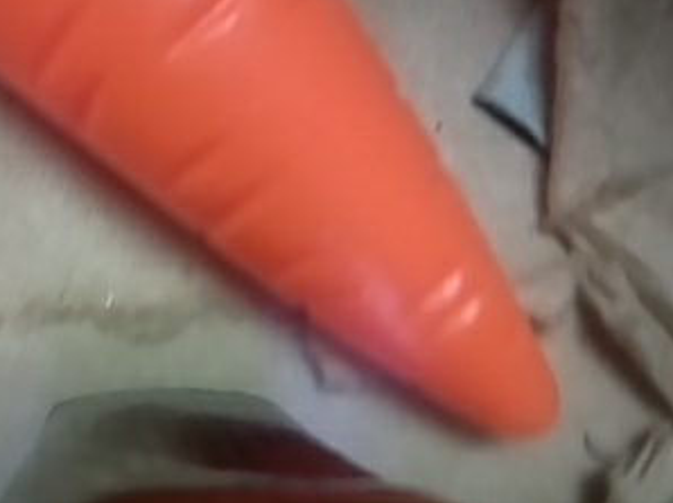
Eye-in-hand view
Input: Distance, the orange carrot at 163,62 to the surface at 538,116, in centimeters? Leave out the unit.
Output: 3.8
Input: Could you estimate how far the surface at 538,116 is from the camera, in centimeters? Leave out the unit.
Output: 7.5
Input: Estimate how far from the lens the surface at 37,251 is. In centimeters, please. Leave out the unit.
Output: 6.1
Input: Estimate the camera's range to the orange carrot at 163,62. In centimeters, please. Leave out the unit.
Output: 5.2
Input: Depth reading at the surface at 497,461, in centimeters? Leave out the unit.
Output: 6.8
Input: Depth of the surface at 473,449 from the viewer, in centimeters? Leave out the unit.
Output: 6.8
